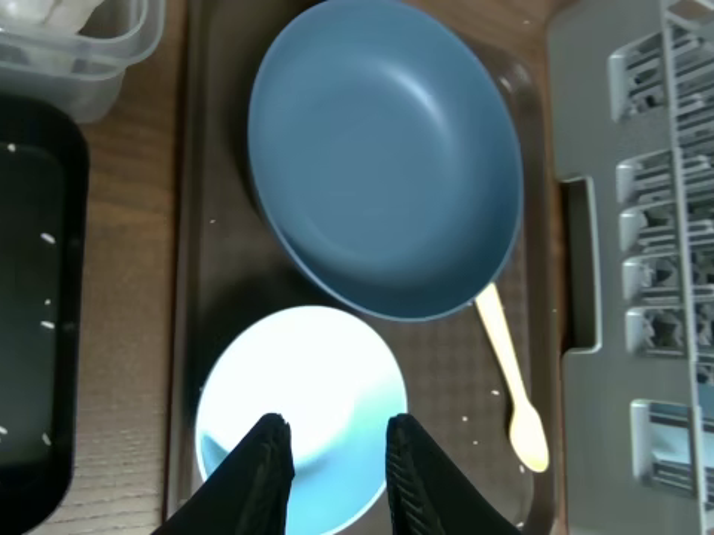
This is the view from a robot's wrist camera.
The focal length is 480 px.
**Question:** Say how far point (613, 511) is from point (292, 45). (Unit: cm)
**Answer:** about 41.5 centimetres

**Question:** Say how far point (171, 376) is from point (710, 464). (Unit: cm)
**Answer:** about 41.8 centimetres

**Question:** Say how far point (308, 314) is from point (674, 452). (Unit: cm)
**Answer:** about 29.8 centimetres

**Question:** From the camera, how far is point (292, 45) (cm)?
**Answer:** about 28.5 centimetres

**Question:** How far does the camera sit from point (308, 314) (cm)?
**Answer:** about 26.1 centimetres

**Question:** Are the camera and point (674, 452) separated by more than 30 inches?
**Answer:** no

